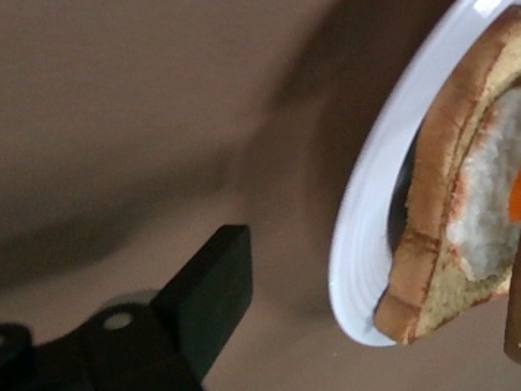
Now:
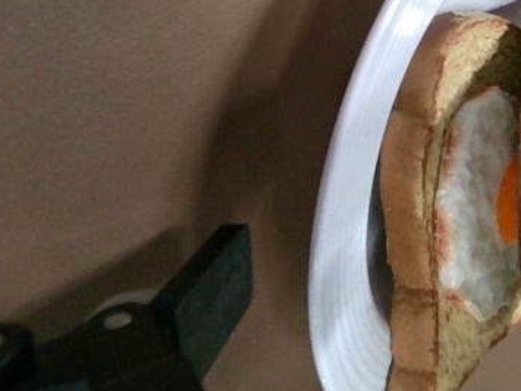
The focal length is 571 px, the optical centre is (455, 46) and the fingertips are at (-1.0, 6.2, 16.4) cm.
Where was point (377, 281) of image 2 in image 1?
[394, 217]
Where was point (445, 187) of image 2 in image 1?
[473, 156]
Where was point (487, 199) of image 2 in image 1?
[506, 178]
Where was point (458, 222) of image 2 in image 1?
[476, 190]
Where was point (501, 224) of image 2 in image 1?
[512, 203]
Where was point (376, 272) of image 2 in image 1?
[395, 209]
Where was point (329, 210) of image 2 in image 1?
[376, 143]
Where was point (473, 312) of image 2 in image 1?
[466, 270]
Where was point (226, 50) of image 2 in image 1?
out of view
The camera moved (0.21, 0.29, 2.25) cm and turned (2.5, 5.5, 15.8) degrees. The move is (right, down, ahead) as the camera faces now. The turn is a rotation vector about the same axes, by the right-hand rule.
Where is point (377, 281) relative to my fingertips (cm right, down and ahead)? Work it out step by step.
In image 1: (394, 217)
Lens distortion: small
Without the rotation = (394, 217) rotated by (-2.5, -5.5, -15.8) degrees = (391, 264)
Parallax in y = 264 − 281 = -17 px
Pixels from centre = 264 − 46 = 218 px
Depth = (focal length × move down − pixels from centre × move ahead) ÷ parallax = (571 × 0.29 − 218 × 2.25) ÷ (-17) = (165.59 − 490.5) ÷ (-17) = -324.91 ÷ (-17) = 19.1 cm
Right of the camera = (x − centre x) × depth ÷ focal length = (377 − 455) × 19.1 ÷ 571 = -2.6 cm
Down from the camera = (y − centre y) × depth ÷ focal length = (281 − 46) × 19.1 ÷ 571 = 7.9 cm
From the fingertips = (right, down, depth) − fingertips = (-2.6, 7.9, 19.1) − (-1.0, 6.2, 16.4) = (-1.6, 1.7, 2.7) cm
Would closing now pinch that exact spot? no
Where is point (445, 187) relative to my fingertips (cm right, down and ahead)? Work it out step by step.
In image 1: (473, 156)
Lens distortion: small
Without the rotation = (473, 156) rotated by (-2.5, -5.5, -15.8) degrees = (452, 180)
Parallax in x = 452 − 445 = 7 px, too small to triangulate
Estimated depth ≈ 19.4 cm
Right of the camera = (x − centre x) × depth ÷ focal length = (445 − 455) × 19.4 ÷ 571 = -0.3 cm
Down from the camera = (y − centre y) × depth ÷ focal length = (187 − 46) × 19.4 ÷ 571 = 4.8 cm
From the fingertips = (right, down, depth) − fingertips = (-0.3, 4.8, 19.4) − (-1.0, 6.2, 16.4) = (0.7, -1.4, 3.0) cm
Would closing now pinch that exact spot? no
